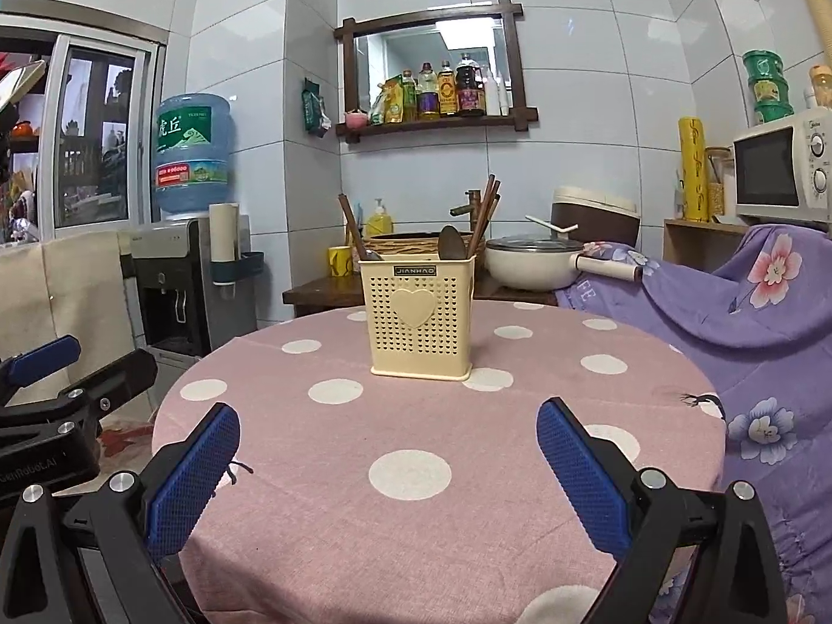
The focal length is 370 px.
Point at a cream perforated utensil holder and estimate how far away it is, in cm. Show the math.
Pixel: (418, 297)
Endpoints: (367, 314), (470, 318)
Size in pixels = √((470 − 367)² + (318 − 314)²) = 103 px
Real size ≈ 13.1 cm
Distance = focal length × real size / size in pixels = 370 × 13.1 / 103 = 47.1 cm
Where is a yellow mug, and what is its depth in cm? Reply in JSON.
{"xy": [340, 256], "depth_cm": 134.1}
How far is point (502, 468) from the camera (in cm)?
28.4
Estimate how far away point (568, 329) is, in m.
0.620
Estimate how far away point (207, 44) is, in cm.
109.5
